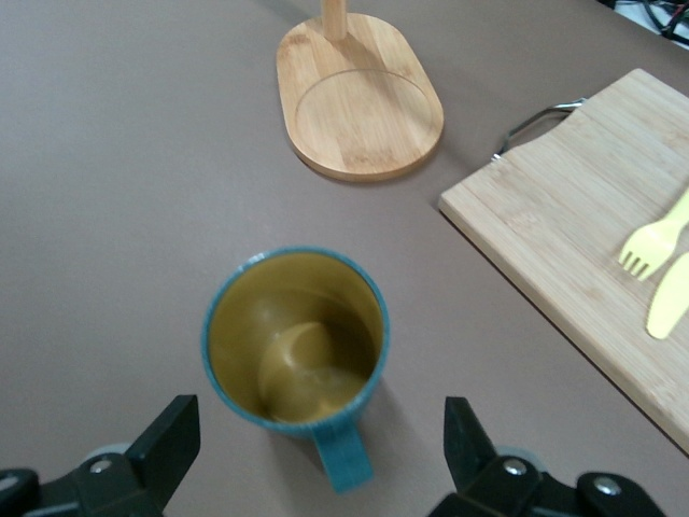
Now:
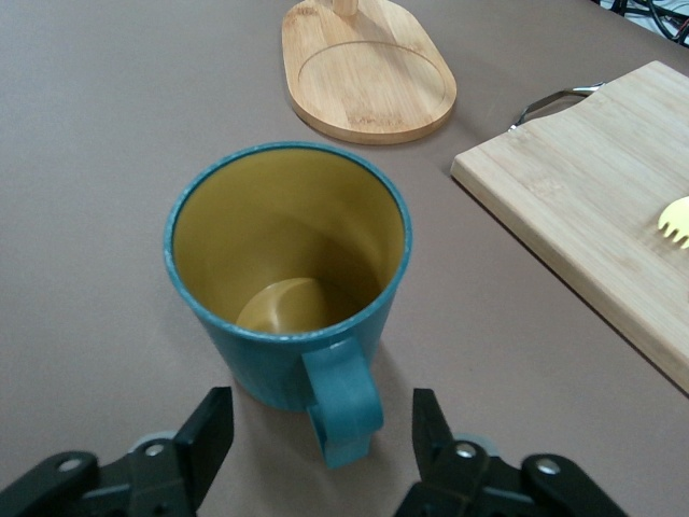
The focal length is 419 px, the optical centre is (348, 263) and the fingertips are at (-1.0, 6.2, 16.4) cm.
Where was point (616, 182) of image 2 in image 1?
[588, 210]
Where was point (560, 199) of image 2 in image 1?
[535, 233]
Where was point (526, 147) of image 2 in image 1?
[507, 179]
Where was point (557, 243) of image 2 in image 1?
[530, 278]
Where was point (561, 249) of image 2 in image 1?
[534, 283]
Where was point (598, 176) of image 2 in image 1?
[571, 205]
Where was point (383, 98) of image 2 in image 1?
[375, 133]
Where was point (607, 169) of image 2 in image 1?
[581, 197]
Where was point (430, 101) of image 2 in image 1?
[418, 133]
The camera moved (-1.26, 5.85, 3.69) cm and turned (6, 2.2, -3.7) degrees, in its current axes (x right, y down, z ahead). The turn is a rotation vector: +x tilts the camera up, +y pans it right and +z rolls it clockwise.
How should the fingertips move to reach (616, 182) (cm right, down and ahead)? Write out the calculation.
Same point in image 1: (588, 210)
Lens distortion: small
Without the rotation = (588, 210) rotated by (-6, -2.2, 3.7) degrees = (567, 269)
Parallax in y = 269 - 182 = 87 px
Pixels from centre = 269 - 263 = 6 px
Depth = (focal length * move down - pixels from centre * move ahead) / parallax = (419 * 5.85 - 6 * 3.69) / 87 = (2451.15 - 22.14) / 87 = 2429.01 / 87 = 27.9 cm
Right of the camera: about 18.1 cm
Down from the camera: about -5.4 cm
From the fingertips = (right, down, depth) - fingertips = (18.1, -5.4, 27.9) - (-1.0, 6.2, 16.4) = (19.1, -11.6, 11.5) cm
Would closing now pinch that exact spot? no
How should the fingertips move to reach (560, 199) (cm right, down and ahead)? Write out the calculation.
Same point in image 1: (535, 233)
Lens distortion: small
Without the rotation = (535, 233) rotated by (-6, -2.2, 3.7) degrees = (516, 288)
Parallax in y = 288 - 199 = 89 px
Pixels from centre = 288 - 263 = 25 px
Depth = (focal length * move down - pixels from centre * move ahead) / parallax = (419 * 5.85 - 25 * 3.69) / 89 = (2451.15 - 92.25) / 89 = 2358.9 / 89 = 26.5 cm
Right of the camera: about 13.6 cm
Down from the camera: about -4.0 cm
From the fingertips = (right, down, depth) - fingertips = (13.6, -4.0, 26.5) - (-1.0, 6.2, 16.4) = (14.6, -10.2, 10.1) cm
Would closing now pinch that exact spot? no
